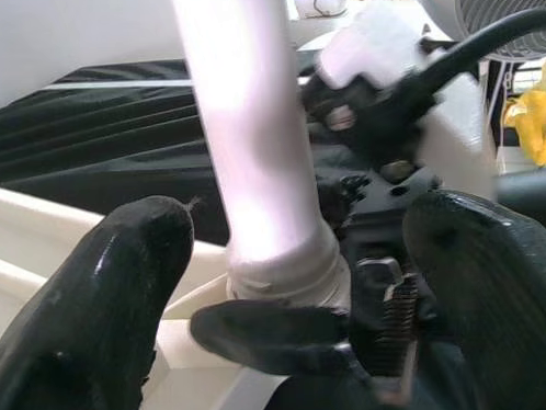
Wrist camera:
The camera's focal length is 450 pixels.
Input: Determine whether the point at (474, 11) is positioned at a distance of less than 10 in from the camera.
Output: No.
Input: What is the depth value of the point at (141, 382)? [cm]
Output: 8 cm.
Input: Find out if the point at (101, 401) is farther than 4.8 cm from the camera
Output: Yes.
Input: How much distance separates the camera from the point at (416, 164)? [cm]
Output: 15 cm.
